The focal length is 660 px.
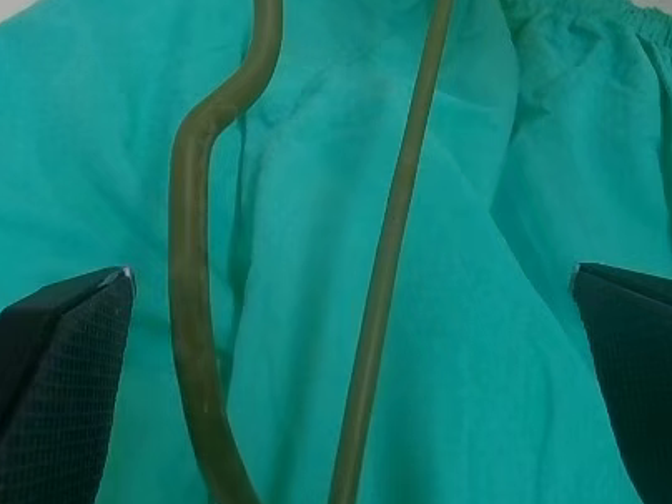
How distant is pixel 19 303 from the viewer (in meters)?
0.079

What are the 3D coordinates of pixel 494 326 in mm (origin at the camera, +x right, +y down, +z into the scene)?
(39, 19, 167)

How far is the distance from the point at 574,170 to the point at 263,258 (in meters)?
0.110

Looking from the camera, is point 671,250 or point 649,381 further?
point 671,250

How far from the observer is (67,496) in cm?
7.4

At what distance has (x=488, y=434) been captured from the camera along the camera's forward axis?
154mm

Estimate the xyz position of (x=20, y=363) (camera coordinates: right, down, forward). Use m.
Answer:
(-0.033, 0.012, 0.068)

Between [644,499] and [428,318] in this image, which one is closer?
[644,499]

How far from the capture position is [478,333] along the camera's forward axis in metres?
0.165

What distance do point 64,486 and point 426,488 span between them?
9.1cm

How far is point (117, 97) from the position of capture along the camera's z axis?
0.209 meters

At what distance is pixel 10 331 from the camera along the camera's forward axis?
0.073 metres

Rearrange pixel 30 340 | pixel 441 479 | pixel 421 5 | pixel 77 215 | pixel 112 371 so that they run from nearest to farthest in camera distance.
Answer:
pixel 30 340 < pixel 112 371 < pixel 441 479 < pixel 77 215 < pixel 421 5

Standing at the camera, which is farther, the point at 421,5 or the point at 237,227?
the point at 421,5

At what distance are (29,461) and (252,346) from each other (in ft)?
0.297

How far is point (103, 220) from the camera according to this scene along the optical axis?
0.186 m

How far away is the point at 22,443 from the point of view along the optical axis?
0.064 meters

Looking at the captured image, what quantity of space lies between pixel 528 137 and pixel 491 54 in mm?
38

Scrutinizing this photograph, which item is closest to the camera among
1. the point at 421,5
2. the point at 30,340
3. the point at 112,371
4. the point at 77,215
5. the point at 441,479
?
the point at 30,340

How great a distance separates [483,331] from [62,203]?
0.123 meters

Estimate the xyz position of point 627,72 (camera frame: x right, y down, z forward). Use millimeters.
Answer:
(106, -66, 243)

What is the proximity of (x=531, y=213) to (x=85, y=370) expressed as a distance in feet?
0.509

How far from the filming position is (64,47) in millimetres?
218
